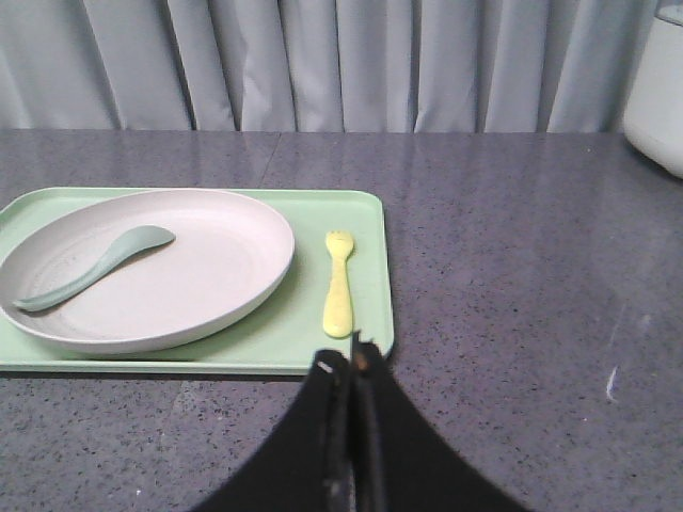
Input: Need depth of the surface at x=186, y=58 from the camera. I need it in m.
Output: Maybe 0.720 meters.
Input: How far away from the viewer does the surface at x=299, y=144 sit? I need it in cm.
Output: The camera is 71.5 centimeters from the surface at x=299, y=144.
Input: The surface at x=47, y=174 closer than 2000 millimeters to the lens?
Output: Yes.
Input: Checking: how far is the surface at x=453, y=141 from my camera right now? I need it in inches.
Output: Roughly 28.4 inches.
